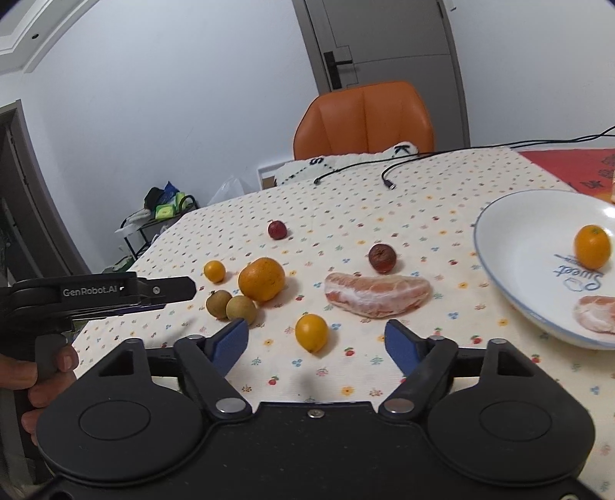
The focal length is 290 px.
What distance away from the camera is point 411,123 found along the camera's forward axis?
30.04 inches

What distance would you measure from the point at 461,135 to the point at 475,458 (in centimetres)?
193.8

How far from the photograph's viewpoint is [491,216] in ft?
0.72

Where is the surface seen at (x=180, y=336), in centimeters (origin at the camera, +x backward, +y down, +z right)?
(-24.9, 8.0, -13.2)

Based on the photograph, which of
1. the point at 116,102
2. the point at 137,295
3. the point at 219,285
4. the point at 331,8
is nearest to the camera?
the point at 137,295

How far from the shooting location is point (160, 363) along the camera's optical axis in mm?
78

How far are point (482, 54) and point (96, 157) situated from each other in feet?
8.91

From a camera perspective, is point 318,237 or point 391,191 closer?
point 318,237

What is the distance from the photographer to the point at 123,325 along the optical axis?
0.28 metres

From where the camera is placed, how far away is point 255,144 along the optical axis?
1.69m

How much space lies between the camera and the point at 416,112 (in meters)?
0.73

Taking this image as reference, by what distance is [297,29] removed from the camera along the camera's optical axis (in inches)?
50.79

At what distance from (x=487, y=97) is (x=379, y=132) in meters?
0.87

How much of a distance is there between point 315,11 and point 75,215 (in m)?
2.63

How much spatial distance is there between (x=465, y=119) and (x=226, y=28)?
62.49 inches

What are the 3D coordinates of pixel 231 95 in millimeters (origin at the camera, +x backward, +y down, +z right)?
(-1519, -971, -519)

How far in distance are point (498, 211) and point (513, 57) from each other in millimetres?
1176

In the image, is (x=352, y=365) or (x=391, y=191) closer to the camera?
(x=352, y=365)

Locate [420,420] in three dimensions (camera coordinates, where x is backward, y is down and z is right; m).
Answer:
(-0.054, 0.037, 0.023)

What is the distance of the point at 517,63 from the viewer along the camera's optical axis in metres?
0.77

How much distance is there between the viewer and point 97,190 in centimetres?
186.0

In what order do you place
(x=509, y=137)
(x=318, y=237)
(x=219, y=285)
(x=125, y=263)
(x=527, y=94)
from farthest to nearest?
(x=125, y=263)
(x=509, y=137)
(x=527, y=94)
(x=318, y=237)
(x=219, y=285)

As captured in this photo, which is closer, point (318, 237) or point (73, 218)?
point (318, 237)
